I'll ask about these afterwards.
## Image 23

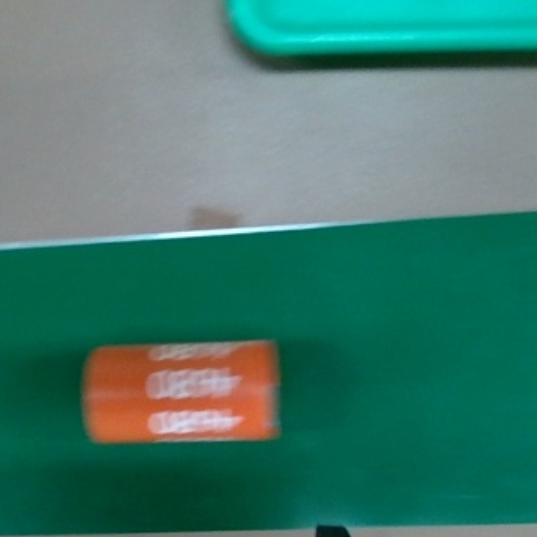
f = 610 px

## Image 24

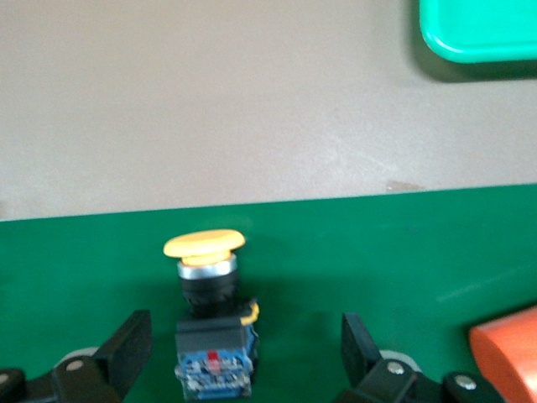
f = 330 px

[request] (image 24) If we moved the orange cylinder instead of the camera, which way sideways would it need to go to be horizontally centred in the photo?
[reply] left
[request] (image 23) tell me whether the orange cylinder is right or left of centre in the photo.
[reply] left
